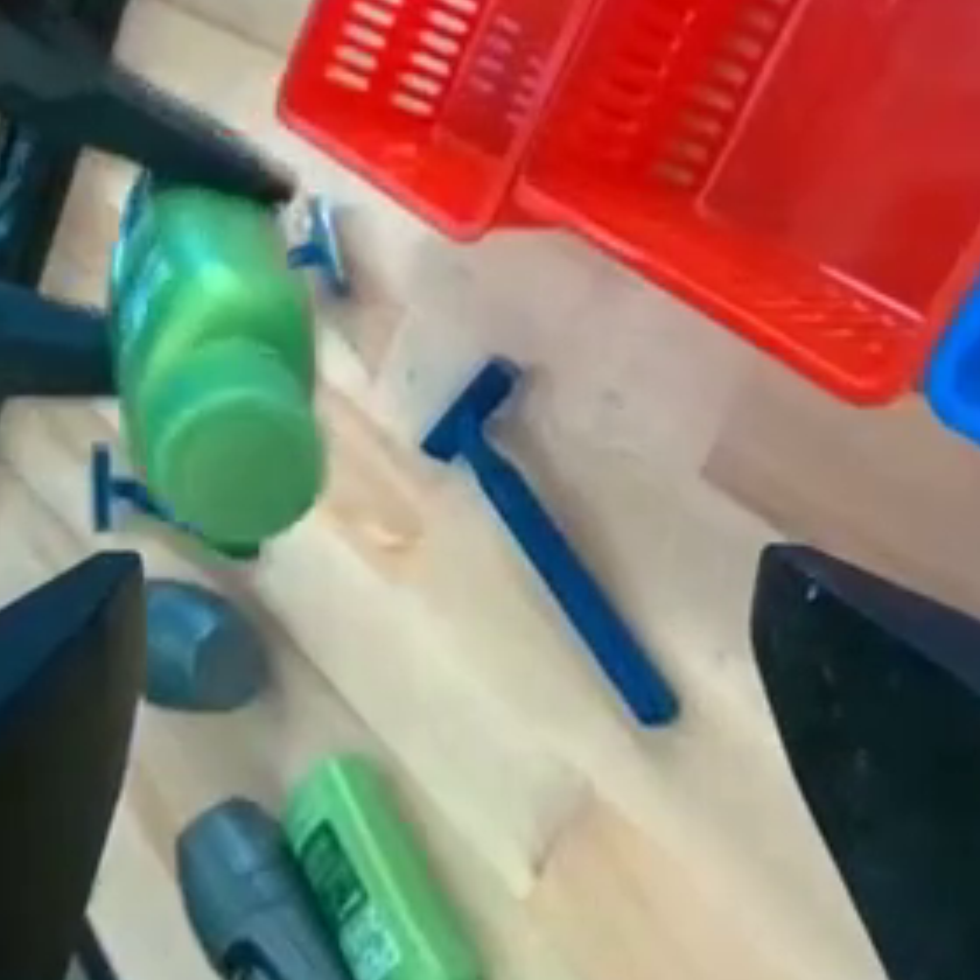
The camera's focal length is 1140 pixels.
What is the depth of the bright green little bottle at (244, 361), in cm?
15.4
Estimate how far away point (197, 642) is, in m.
0.386
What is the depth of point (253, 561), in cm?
43.7
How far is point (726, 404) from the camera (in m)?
0.289
